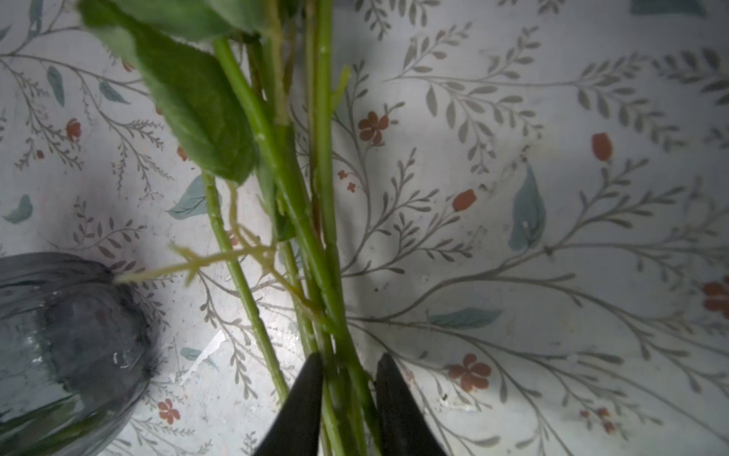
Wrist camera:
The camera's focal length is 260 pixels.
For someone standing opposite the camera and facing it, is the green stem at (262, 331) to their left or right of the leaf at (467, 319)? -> right
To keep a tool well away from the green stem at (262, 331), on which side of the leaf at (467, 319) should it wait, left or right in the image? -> right
